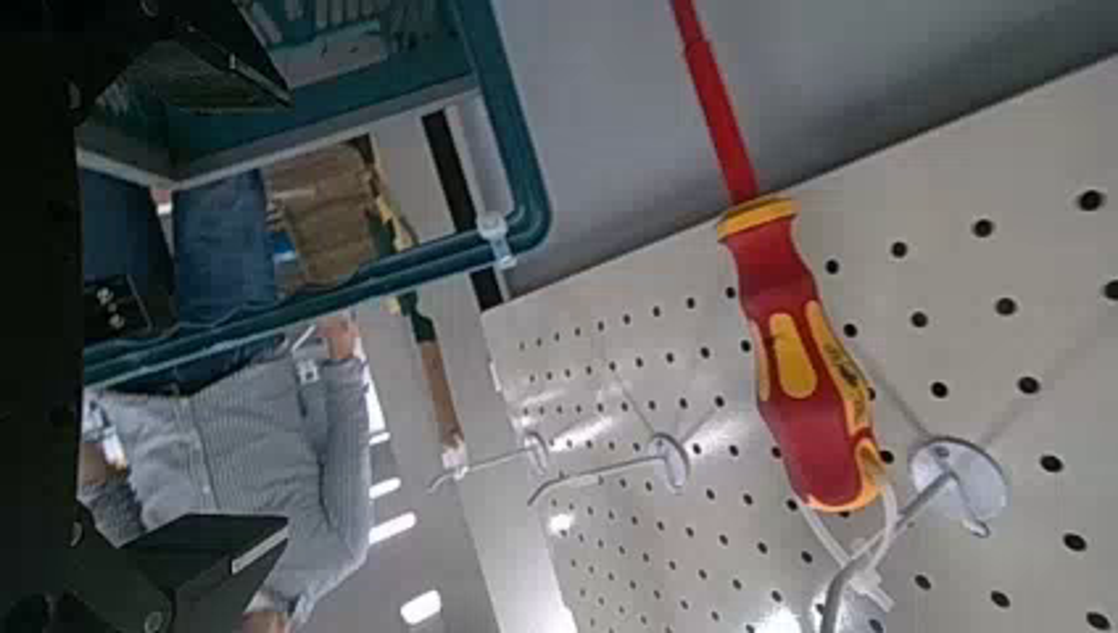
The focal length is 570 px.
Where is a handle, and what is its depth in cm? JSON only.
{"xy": [813, 391], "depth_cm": 16.8}
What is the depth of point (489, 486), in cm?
216.9
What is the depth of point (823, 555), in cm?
28.8
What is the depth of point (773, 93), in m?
0.28
